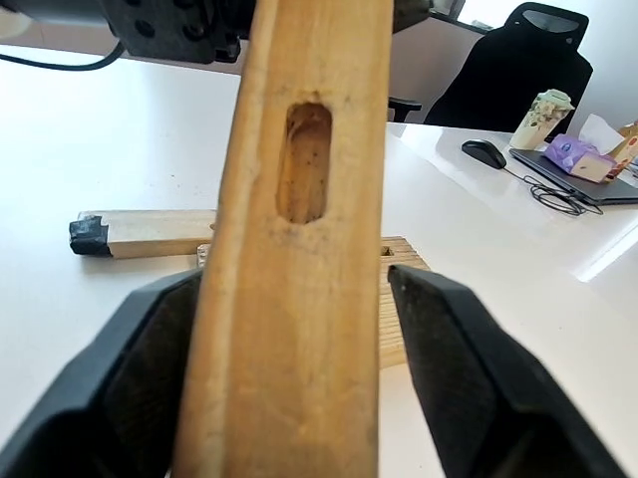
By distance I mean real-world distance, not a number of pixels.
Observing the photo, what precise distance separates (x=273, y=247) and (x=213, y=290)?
17 mm

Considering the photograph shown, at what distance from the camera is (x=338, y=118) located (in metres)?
0.084

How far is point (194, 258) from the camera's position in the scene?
0.290m

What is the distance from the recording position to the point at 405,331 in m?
0.092

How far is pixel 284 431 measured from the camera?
0.064 metres

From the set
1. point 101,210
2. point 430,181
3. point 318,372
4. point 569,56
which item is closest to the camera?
point 318,372

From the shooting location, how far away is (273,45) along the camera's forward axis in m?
0.091

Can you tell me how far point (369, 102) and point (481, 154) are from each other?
0.746m

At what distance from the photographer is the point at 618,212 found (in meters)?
0.668

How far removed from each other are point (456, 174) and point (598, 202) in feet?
1.133

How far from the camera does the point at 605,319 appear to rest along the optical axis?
37.2 cm

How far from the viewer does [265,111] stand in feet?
0.274

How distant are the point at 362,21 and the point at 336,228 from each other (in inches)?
2.72

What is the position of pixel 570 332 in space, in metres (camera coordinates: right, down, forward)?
(0.291, 0.085, 0.339)

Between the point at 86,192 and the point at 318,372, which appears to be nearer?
the point at 318,372

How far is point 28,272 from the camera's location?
0.239 m

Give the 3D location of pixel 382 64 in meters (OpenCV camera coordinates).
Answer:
(0.022, -0.058, 0.092)

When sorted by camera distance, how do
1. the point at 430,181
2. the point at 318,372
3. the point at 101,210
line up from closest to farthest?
the point at 318,372 < the point at 101,210 < the point at 430,181

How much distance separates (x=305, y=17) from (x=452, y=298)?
93mm

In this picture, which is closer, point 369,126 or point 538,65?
point 369,126

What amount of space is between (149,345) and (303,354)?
0.107 feet

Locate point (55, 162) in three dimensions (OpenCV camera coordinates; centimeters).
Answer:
(-28.9, -10.6, 34.3)

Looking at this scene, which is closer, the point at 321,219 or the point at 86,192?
the point at 321,219
